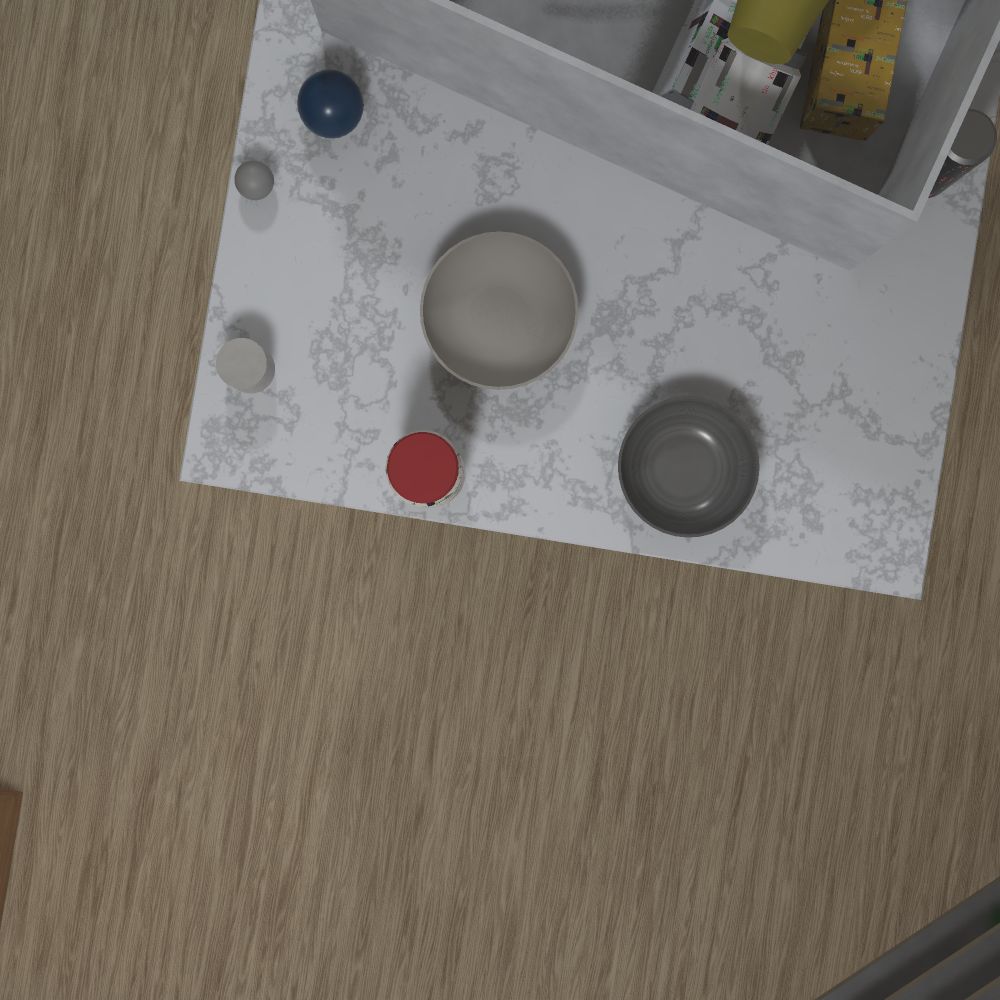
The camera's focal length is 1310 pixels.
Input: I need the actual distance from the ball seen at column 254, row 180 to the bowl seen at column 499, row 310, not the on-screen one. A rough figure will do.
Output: approx. 0.3m
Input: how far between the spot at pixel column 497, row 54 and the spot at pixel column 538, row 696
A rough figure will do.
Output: approx. 1.3m
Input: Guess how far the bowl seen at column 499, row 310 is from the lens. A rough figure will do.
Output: approx. 1.3m
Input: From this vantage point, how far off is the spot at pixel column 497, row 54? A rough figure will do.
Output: approx. 1.2m
